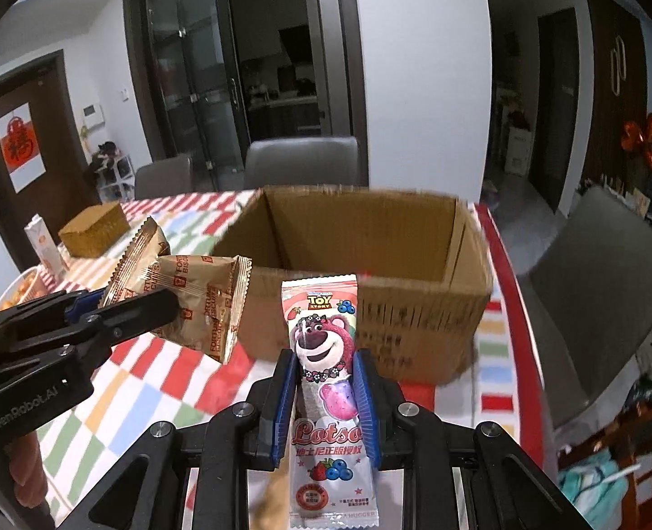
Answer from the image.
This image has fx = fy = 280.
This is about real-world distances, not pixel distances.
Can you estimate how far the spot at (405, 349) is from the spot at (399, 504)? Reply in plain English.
Looks like 5.8 in.

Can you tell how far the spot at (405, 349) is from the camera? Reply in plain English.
The depth is 8.9 in.

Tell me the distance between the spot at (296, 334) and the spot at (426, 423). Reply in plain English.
Best guess: 2.9 in.

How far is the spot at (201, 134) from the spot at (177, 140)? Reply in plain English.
About 10.1 in.

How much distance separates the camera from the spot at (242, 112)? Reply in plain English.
It's 56.7 in away.

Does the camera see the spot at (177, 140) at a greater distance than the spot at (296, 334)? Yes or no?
yes

